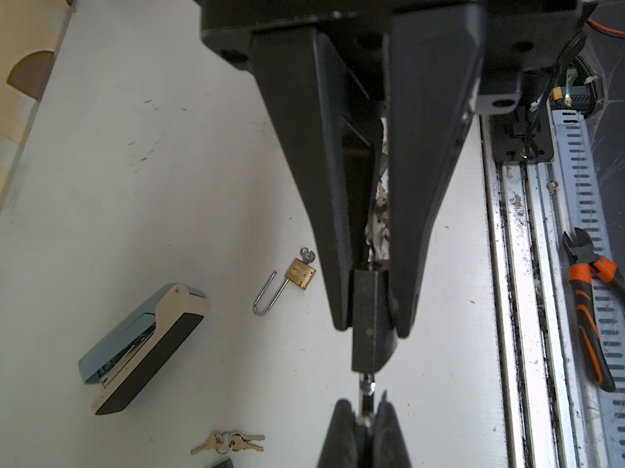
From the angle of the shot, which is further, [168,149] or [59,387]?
[168,149]

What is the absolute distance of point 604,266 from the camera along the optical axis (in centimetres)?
29.9

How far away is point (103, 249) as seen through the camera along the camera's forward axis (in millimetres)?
505

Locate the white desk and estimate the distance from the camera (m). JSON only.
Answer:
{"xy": [153, 147], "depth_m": 0.538}

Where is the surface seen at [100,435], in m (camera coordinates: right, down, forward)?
(-0.240, 0.220, 0.424)

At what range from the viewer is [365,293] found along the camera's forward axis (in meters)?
0.094

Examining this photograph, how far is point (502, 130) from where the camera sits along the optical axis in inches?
15.19

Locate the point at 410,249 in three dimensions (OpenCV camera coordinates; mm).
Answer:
(27, 4, 84)

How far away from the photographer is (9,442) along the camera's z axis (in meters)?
0.455

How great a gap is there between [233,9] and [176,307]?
0.366m

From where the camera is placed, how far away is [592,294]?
0.978 feet

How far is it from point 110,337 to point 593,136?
62.6 centimetres

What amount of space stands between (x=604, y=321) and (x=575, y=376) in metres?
0.065

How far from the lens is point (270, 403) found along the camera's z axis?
381mm

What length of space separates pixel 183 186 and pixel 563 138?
51.7 cm

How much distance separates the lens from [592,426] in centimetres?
28.0

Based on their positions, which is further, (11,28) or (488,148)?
(11,28)

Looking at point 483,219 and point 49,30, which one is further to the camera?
point 49,30
